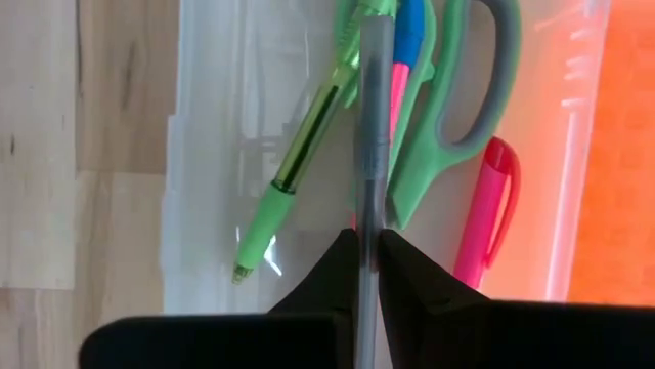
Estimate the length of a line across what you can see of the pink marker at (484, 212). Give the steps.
True span: about 1.6 cm
Edge pixels: (470, 208), (510, 219)
Span in the image = sqrt((510 - 470)^2 + (219 - 208)^2) = 41 px
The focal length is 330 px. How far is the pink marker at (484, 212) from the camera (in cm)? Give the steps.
Depth = focal length * true span / span in the image = 330 * 1.6 / 41 = 12.9 cm
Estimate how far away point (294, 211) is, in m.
0.132
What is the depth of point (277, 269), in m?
0.136
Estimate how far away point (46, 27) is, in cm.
12.3
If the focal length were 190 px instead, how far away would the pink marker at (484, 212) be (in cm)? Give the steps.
Depth = focal length * true span / span in the image = 190 * 1.6 / 41 = 7.4 cm
